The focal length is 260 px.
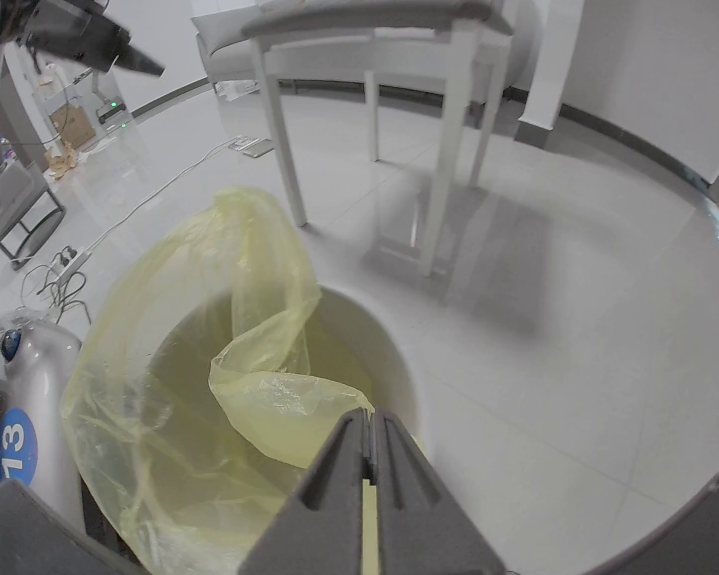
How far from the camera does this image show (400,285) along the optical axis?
49.7 centimetres

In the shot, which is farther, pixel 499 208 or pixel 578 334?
pixel 499 208

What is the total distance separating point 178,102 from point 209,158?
2.20m

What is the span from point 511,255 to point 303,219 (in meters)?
0.49

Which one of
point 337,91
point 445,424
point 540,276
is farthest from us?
point 337,91

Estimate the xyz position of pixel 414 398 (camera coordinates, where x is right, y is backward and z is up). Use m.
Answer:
(0.036, -0.160, -0.073)

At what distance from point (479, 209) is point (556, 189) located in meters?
0.34

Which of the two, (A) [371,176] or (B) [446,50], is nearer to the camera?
(B) [446,50]

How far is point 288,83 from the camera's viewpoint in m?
1.70

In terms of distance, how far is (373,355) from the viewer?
0.724ft

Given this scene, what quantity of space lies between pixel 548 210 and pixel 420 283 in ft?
1.58

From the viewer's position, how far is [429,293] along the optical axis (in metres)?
0.48

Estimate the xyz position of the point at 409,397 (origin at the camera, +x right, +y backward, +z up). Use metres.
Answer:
(0.034, -0.169, -0.076)

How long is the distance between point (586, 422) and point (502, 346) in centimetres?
20.2

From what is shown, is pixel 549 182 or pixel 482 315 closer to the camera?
pixel 482 315

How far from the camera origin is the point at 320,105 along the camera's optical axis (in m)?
1.23

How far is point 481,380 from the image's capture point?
1.236 ft

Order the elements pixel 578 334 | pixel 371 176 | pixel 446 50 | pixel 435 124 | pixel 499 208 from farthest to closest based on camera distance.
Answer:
pixel 435 124 → pixel 371 176 → pixel 499 208 → pixel 578 334 → pixel 446 50

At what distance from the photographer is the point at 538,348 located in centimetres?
39.4

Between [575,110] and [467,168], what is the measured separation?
118.5 centimetres

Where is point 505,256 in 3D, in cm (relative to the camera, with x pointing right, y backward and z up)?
(32.4, -52.1, 6.6)

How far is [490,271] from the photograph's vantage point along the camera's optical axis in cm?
50.0

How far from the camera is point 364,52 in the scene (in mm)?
250
